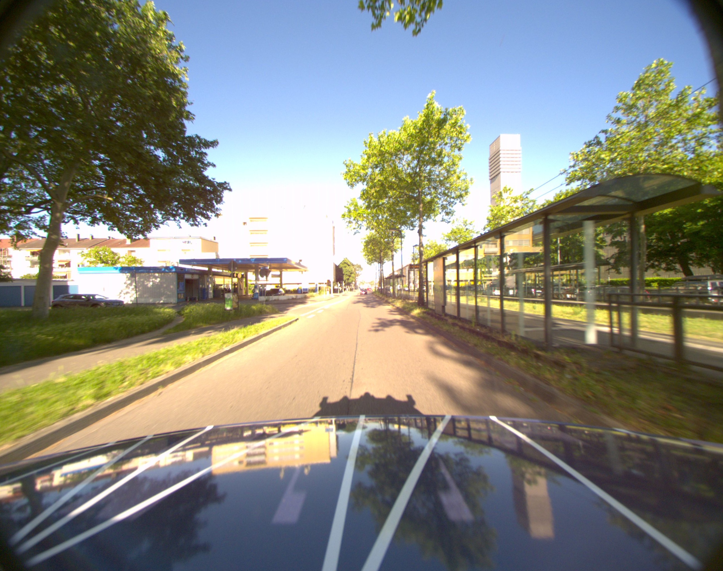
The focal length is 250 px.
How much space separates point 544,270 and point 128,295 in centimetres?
3747

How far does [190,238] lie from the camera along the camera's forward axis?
208 ft

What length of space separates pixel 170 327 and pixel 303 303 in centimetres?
1601

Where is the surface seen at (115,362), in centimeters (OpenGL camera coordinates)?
(-550, -163, -563)

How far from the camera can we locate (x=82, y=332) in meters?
7.11

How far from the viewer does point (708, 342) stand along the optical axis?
6.51 m

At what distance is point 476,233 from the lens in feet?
126

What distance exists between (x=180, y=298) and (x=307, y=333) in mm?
27167

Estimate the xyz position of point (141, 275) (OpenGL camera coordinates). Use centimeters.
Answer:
(-2446, 141, -2810)

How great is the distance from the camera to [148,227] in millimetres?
18527

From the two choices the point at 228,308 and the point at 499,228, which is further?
the point at 499,228

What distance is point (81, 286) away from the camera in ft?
91.4

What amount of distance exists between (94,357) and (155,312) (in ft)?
26.2

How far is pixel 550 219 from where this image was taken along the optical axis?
3.97 metres

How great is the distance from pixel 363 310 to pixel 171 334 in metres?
11.3

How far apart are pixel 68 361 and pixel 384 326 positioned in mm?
9163

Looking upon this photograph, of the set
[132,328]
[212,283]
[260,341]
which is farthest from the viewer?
[212,283]

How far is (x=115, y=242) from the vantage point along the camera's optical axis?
65.8m

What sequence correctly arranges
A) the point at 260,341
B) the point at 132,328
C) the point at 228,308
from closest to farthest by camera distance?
the point at 260,341
the point at 132,328
the point at 228,308

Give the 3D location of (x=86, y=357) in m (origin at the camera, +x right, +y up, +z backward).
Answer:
(-6.74, -1.70, -6.20)

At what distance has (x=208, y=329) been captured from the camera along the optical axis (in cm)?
1020

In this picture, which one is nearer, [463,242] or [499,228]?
[499,228]

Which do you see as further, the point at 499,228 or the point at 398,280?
the point at 398,280
